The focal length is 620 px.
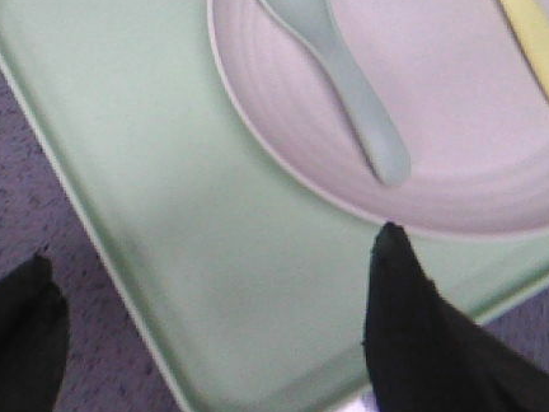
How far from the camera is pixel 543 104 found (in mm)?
312

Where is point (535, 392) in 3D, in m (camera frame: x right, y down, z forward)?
(0.031, 0.022, 0.080)

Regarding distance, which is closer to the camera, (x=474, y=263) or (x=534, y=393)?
(x=534, y=393)

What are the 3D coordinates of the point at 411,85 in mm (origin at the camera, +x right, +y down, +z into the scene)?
(67, -59, 308)

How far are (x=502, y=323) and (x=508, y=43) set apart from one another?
137 mm

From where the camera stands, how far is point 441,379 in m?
0.09

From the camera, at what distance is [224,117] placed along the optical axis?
29.9 centimetres

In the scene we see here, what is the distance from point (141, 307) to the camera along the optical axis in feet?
0.88

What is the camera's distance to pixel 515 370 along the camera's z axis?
0.276ft

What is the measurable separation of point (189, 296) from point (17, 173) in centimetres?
10.1

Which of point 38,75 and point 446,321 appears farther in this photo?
point 38,75

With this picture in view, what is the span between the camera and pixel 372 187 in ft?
0.93

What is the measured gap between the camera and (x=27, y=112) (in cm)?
28.0

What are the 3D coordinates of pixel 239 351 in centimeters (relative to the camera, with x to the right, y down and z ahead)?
(-1.5, 6.3, 27.6)

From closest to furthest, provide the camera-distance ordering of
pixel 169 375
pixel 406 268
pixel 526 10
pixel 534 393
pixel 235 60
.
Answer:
1. pixel 534 393
2. pixel 406 268
3. pixel 169 375
4. pixel 235 60
5. pixel 526 10

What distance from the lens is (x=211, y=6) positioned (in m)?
0.28

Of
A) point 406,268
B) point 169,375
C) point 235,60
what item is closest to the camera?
point 406,268

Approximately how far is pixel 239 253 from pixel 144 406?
3.01 inches

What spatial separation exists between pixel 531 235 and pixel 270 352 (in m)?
0.12

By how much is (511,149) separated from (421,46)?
0.07m

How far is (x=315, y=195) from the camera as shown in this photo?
29.4cm

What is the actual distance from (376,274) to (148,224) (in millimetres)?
182

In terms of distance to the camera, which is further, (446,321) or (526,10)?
(526,10)
